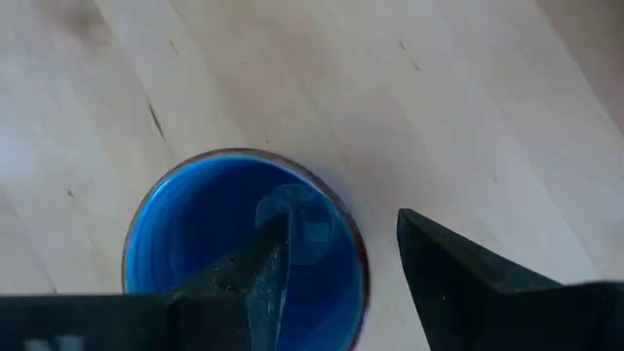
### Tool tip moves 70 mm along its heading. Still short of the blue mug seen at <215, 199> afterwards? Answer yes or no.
no

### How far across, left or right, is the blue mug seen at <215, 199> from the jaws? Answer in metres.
About 0.058 m left, I think.

